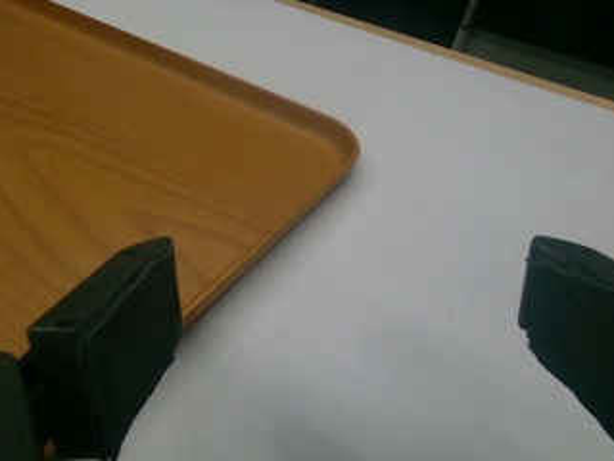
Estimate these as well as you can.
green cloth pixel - not visible
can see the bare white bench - yes
